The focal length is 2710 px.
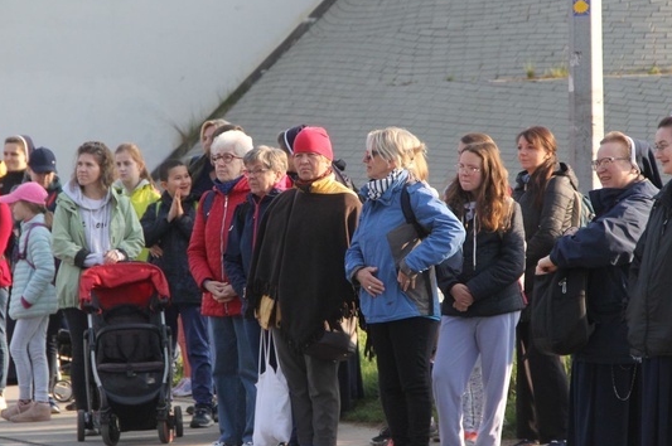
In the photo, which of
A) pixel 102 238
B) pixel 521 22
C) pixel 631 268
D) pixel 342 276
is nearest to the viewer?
pixel 631 268

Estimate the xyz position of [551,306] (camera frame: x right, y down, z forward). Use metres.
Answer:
(1.15, 0.45, 14.48)

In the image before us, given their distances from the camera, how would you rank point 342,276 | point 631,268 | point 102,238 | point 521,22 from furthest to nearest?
1. point 521,22
2. point 102,238
3. point 342,276
4. point 631,268

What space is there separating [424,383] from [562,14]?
29629 mm

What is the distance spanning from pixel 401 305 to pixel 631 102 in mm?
24926

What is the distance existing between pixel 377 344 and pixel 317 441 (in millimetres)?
747

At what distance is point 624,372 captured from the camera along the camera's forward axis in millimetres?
13936

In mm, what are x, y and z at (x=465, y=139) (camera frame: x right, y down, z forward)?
(845, -546, 17642)

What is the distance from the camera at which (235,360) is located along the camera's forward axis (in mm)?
18750

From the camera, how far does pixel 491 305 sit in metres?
17.3

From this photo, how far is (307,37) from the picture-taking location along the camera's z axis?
48742 mm

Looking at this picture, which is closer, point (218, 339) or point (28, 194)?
point (218, 339)

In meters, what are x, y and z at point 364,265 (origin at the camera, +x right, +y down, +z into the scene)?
(0.17, 0.25, 15.83)

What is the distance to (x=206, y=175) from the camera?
21871mm

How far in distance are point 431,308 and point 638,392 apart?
2.28 m

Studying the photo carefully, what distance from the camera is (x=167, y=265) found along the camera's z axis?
862 inches

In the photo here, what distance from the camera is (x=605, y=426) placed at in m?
13.7

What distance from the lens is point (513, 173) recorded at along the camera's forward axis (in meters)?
39.4

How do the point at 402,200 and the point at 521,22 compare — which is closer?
the point at 402,200

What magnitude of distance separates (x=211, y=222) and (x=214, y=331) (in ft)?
2.49

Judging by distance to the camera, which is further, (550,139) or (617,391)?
(550,139)

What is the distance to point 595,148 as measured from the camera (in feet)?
68.1

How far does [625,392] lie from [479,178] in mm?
3731
